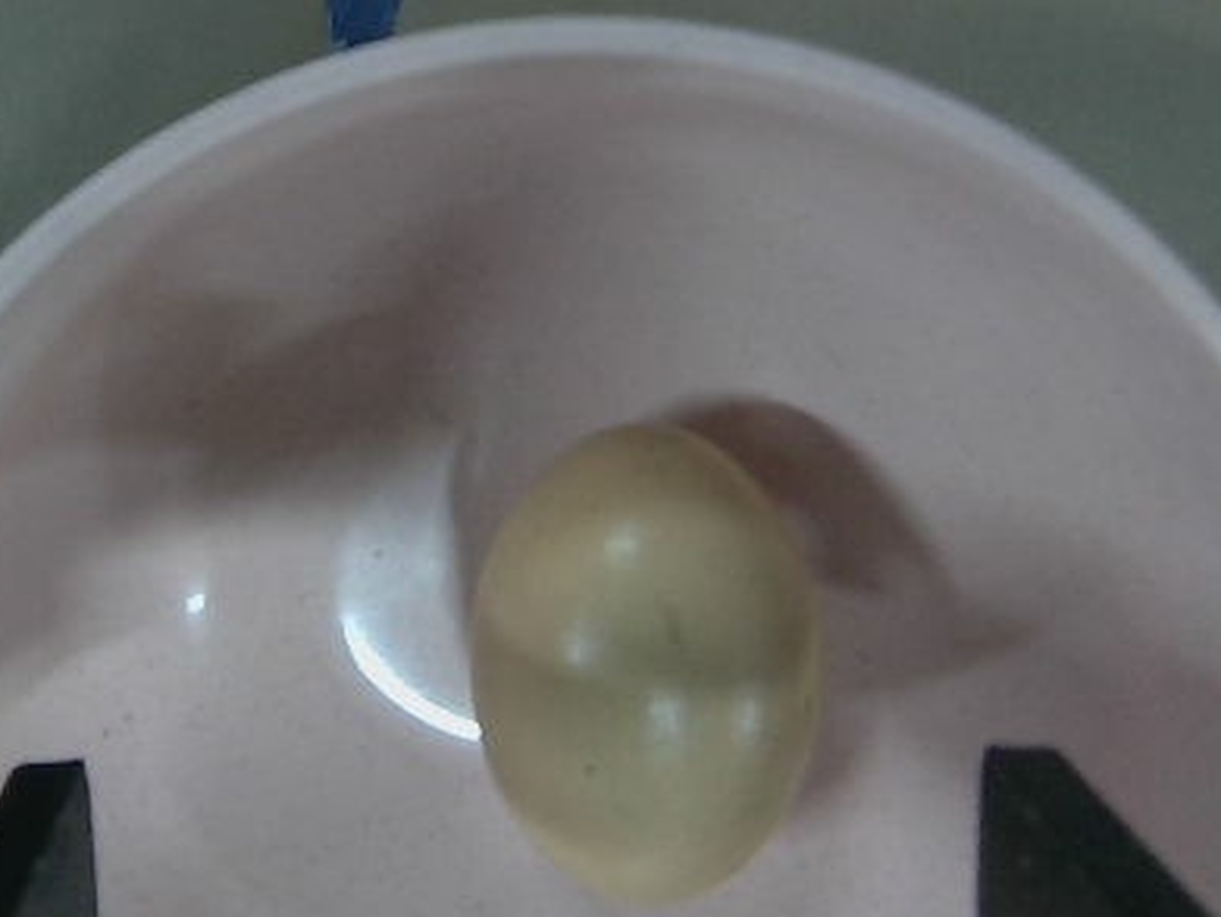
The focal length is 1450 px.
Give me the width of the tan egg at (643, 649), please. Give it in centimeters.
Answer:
Roughly 4.1 centimeters.
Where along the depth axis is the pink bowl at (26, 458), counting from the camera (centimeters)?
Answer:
Roughly 16.1 centimeters.
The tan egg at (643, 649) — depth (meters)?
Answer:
Roughly 0.163 meters.
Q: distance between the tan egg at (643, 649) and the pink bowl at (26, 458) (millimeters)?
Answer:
Roughly 72 millimeters.
